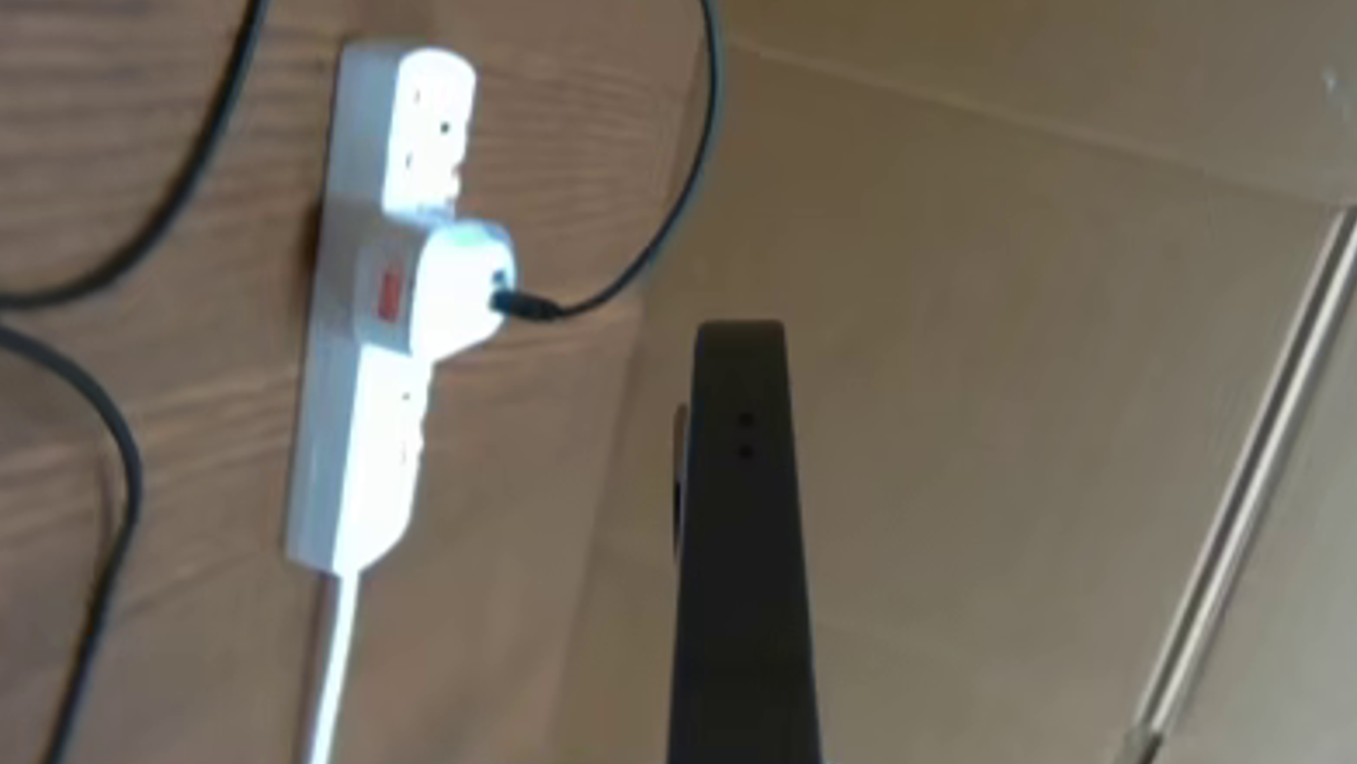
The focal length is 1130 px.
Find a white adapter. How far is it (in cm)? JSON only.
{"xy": [407, 265], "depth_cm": 38.8}
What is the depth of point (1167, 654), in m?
0.774
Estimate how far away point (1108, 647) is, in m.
0.783
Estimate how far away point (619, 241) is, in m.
0.725
